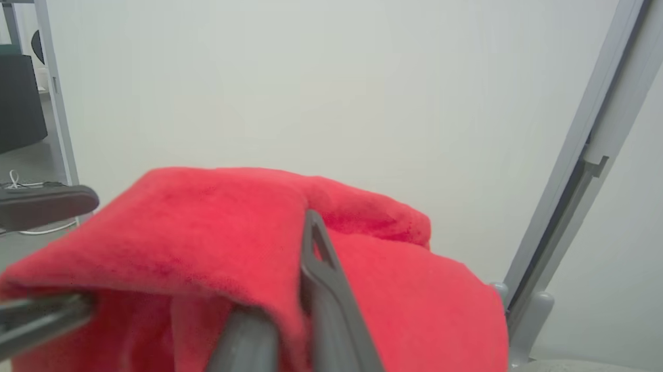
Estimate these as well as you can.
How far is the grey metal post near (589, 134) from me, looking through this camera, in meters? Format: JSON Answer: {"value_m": 0.513}
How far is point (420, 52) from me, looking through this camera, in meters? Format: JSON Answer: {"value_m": 0.512}
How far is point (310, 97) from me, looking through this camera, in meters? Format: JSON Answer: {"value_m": 0.564}
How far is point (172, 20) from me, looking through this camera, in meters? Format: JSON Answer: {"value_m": 0.557}
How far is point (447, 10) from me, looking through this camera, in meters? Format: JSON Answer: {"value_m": 0.488}
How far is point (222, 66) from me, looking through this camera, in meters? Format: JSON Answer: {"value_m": 0.572}
